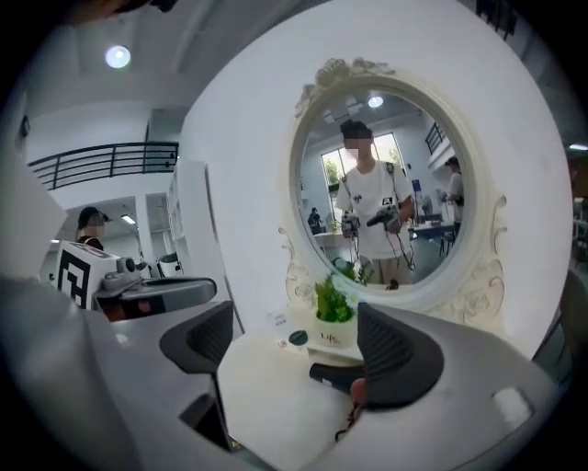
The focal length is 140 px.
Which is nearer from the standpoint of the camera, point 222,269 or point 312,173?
point 312,173

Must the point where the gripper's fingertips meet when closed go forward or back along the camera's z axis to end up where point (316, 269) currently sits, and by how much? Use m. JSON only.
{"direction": "forward", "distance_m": 0.301}

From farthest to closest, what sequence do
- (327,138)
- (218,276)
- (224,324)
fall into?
(218,276) > (327,138) > (224,324)

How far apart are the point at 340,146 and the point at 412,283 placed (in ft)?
1.33

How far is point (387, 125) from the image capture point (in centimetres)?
25.4

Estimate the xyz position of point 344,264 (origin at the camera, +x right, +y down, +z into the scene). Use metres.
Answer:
(0.146, 0.085, 0.369)

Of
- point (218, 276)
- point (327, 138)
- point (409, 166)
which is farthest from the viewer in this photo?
point (218, 276)

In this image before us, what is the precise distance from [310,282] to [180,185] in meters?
1.26

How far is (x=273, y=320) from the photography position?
17.51 inches

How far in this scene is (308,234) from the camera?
1.389 ft

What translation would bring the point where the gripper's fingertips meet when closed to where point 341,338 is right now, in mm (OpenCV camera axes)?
(126, 203, 174)

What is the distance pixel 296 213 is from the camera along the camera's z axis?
1.394 ft

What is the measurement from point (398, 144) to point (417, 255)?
0.27m

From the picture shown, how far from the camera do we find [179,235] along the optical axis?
1.15 meters

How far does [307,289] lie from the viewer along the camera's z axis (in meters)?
0.45

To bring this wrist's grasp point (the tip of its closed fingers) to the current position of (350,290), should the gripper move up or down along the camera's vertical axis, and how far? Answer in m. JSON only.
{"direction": "down", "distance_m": 0.085}

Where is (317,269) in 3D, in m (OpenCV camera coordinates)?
(0.075, 0.105, 0.406)

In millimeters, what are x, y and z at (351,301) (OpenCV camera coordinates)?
(127, 145, 269)

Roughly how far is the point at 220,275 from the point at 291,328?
3.317 ft

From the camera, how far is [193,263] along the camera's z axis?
0.99 m

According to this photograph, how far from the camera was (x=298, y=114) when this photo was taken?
337 millimetres

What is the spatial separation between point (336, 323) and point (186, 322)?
34.1 centimetres

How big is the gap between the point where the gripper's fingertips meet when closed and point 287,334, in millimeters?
364

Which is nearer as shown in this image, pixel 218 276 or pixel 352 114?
pixel 352 114

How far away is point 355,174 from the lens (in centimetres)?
33.0

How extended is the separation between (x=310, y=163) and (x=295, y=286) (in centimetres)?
41.5

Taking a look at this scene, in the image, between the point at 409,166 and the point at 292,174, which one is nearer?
the point at 409,166
